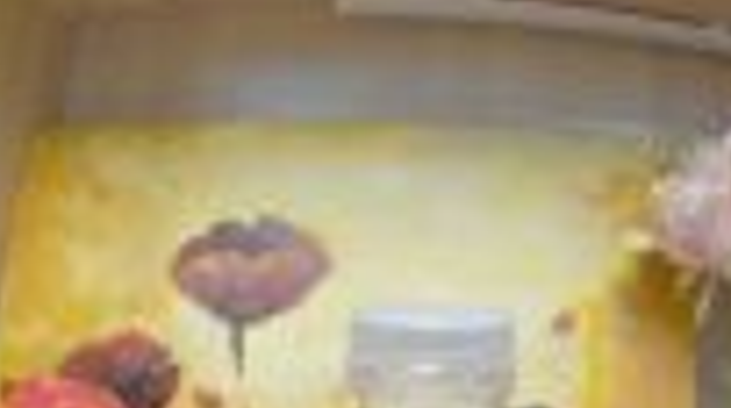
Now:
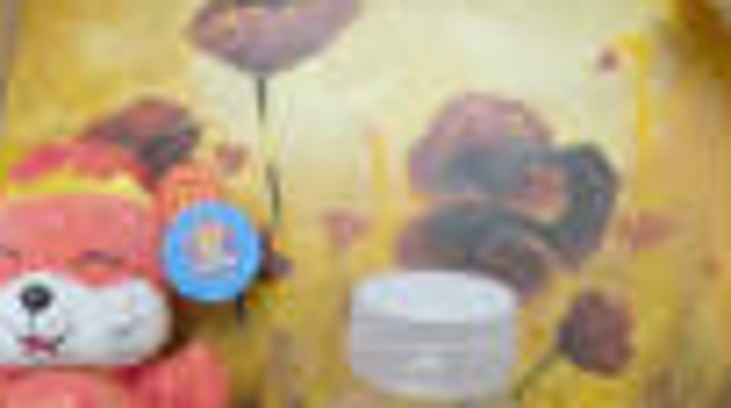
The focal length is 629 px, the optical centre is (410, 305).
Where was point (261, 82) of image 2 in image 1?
[238, 333]
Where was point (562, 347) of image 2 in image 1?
out of view
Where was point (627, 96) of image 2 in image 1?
[580, 358]
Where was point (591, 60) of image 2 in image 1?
[548, 323]
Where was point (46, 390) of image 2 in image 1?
out of view
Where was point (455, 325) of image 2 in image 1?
moved
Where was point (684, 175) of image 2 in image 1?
out of view
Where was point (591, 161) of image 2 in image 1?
out of view
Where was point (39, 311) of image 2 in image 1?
out of view
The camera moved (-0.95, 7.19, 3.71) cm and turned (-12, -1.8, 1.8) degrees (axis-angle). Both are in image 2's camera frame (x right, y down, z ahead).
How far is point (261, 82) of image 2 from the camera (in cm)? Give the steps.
In image 1: (238, 333)
Lens distortion: too large to triangulate
Depth by eye ≈ 35.2 cm
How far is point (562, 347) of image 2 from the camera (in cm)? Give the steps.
In image 1: out of view, so can't triangulate
Depth by eye ≈ 34.5 cm
